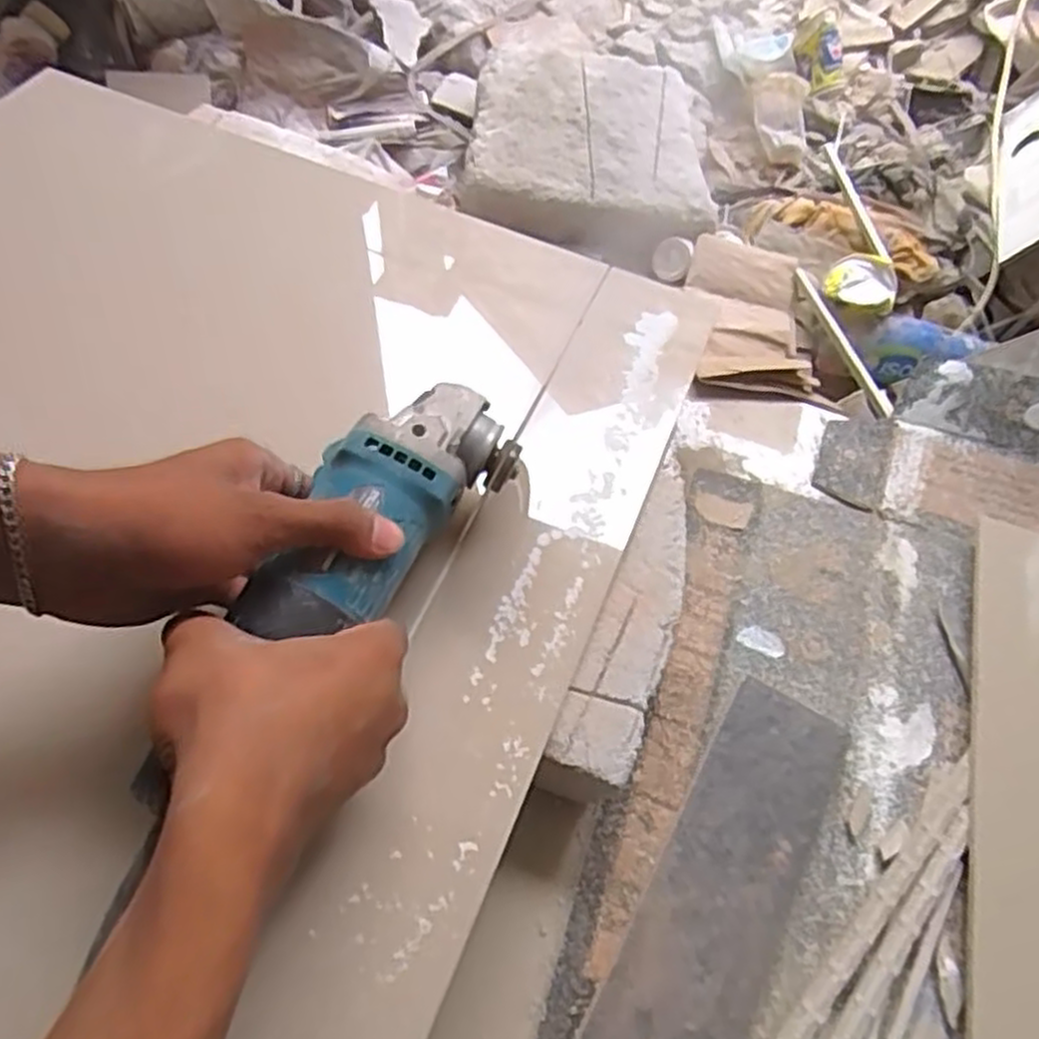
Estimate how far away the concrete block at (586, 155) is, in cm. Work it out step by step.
Endpoints: (465, 150), (716, 212)
True span ~ 26.8 cm
Span in pixels = sqrt((716 - 465)**2 + (212 - 150)**2) = 259 px
Focal length ~ 790 px
Depth = focal length * true span / span in pixels = 790 * 26.8 / 259 = 81.7 cm
